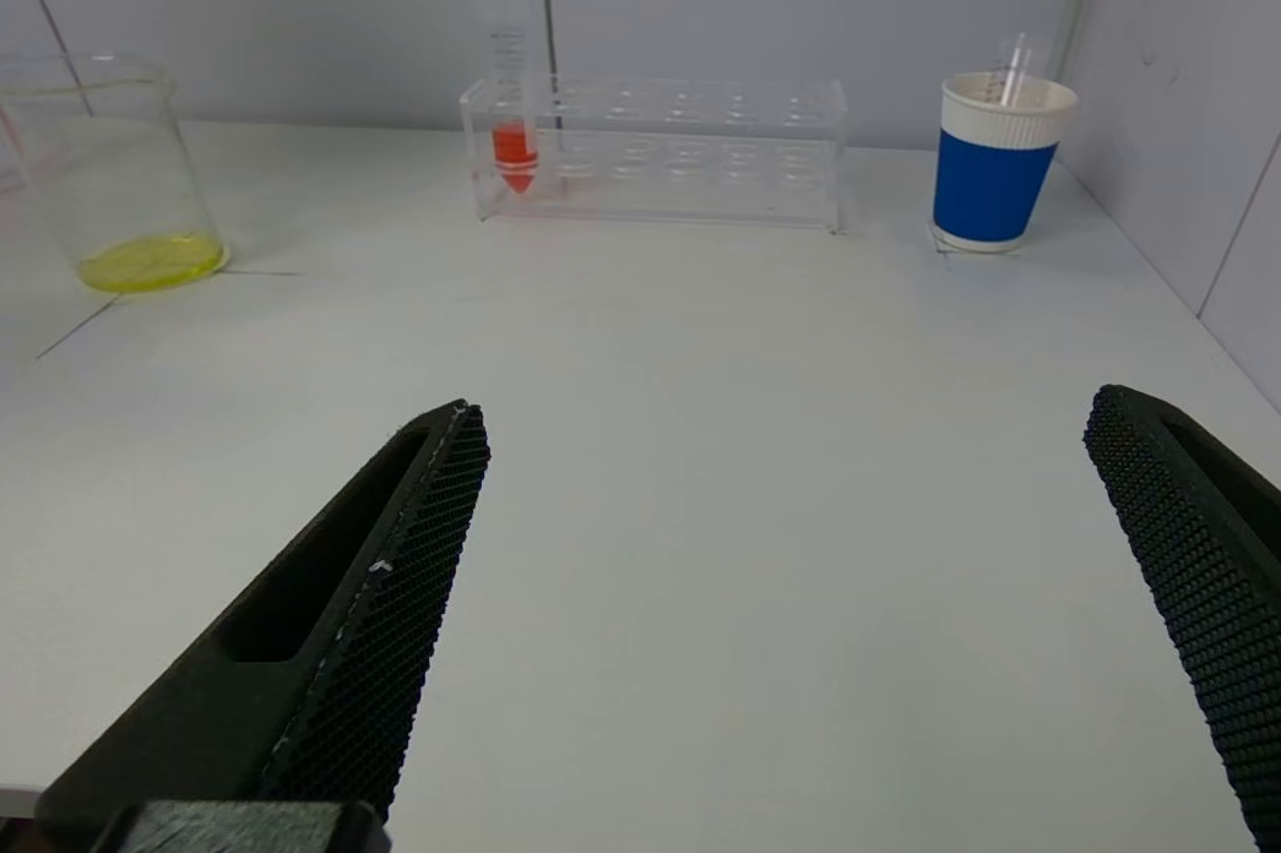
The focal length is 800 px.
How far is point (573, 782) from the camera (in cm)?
22.3
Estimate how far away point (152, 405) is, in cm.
35.2
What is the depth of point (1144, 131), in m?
0.514
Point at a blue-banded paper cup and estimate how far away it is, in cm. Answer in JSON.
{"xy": [999, 139], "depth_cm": 45.2}
